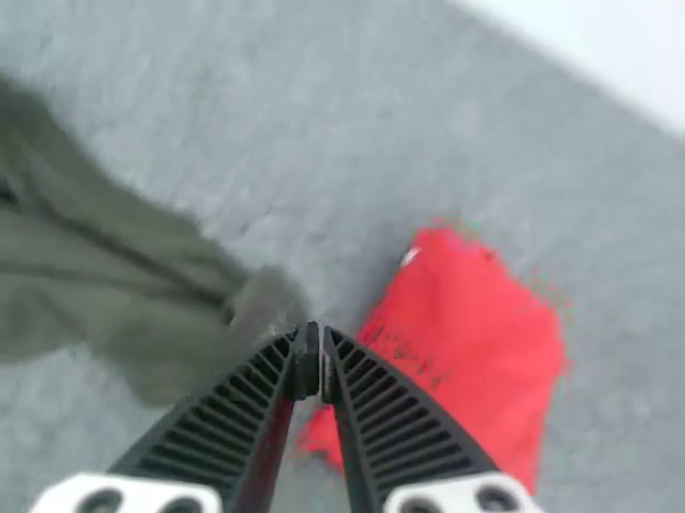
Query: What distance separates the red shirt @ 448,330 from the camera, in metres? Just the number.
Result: 0.318
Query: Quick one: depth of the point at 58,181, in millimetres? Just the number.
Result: 249
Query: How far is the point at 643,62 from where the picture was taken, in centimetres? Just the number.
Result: 43.6
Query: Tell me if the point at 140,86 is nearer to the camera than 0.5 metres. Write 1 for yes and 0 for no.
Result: 1
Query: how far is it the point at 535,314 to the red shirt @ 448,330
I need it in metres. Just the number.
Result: 0.068
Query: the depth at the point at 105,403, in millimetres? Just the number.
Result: 252
